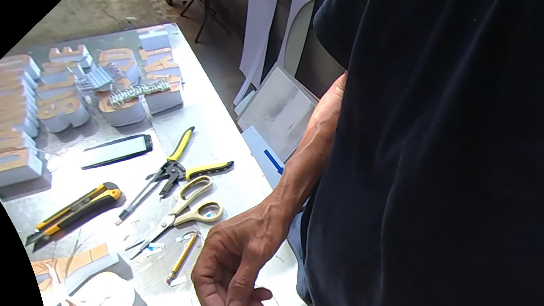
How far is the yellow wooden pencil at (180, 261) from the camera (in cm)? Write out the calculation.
Opposite edges: (196, 232), (167, 284)
True size parallel to the image plane ~ 10.2 cm
Apparent size = sqrt((196 - 167)**2 + (284 - 232)**2) = 60 px
Focal length ~ 270 px
Distance = focal length * true size / apparent size = 270 * 10.2 / 60 = 45.9 cm
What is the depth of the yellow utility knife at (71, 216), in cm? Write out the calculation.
Opposite edges: (26, 240), (118, 187)
True size parallel to the image plane ~ 19.6 cm
Apparent size = sqrt((118 - 26)**2 + (240 - 187)**2) = 106 px
Distance = focal length * true size / apparent size = 270 * 19.6 / 106 = 49.9 cm
